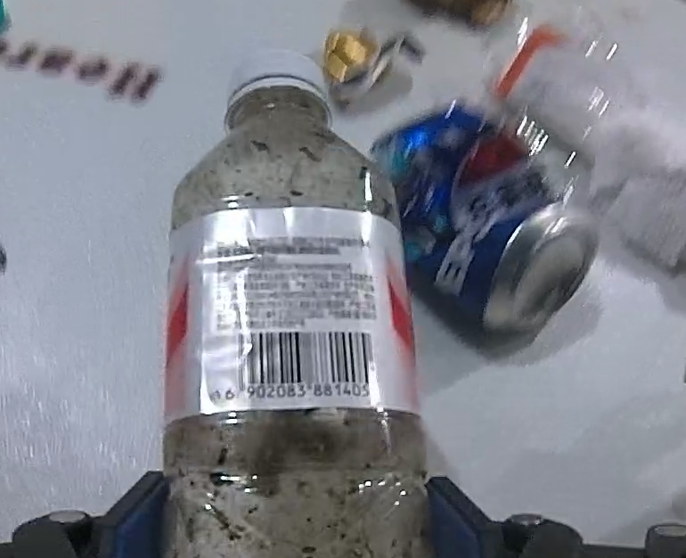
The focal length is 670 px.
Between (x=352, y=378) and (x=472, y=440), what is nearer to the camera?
(x=352, y=378)

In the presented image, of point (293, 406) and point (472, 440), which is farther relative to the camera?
point (472, 440)

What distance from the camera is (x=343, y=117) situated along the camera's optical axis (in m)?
0.365

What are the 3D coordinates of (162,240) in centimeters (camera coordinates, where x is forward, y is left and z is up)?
(29.9, 8.3, 1.8)

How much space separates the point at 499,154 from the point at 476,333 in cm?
8.2

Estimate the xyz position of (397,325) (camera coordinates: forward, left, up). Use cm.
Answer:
(13.9, -1.1, -1.0)

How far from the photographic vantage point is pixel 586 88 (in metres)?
0.359

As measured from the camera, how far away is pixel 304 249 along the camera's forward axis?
0.136 m

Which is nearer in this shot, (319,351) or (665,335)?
(319,351)

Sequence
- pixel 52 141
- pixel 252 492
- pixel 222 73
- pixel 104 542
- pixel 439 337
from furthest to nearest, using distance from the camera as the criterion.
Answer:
pixel 222 73 > pixel 52 141 > pixel 439 337 > pixel 252 492 > pixel 104 542

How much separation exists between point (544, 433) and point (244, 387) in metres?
0.191

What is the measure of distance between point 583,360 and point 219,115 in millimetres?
226

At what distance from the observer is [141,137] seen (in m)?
0.333

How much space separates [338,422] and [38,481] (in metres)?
0.163

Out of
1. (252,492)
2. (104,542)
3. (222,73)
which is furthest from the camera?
(222,73)

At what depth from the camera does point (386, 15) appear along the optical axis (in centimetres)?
43.0

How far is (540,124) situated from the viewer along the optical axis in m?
0.365

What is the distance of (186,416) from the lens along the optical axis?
0.411 ft

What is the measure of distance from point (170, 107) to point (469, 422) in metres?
0.227

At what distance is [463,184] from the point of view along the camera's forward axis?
28.4 cm

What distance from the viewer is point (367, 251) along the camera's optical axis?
140mm

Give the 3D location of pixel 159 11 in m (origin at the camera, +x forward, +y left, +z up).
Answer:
(0.400, 0.116, 0.177)

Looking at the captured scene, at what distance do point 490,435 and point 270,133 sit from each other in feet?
0.566
